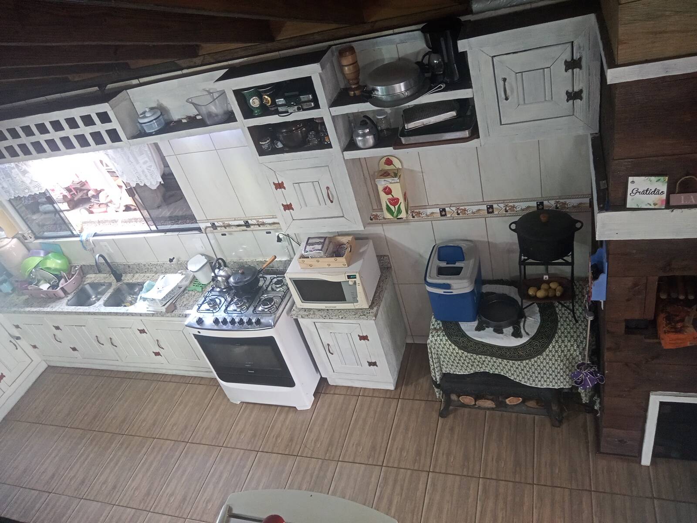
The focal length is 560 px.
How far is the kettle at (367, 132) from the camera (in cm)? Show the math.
Opposite edges: (365, 115), (365, 149)
Physical span: about 19.9 cm
Span in pixels = 149 - 115 = 34 px
Depth = focal length * physical span / span in pixels = 560 * 19.9 / 34 = 327.8 cm
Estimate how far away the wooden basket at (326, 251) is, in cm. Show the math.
Opposite edges: (299, 254), (353, 251)
Physical span: about 38.0 cm
Span in pixels = sqrt((353 - 299)^2 + (254 - 251)^2) = 54 px
Depth = focal length * physical span / span in pixels = 560 * 38.0 / 54 = 394.1 cm
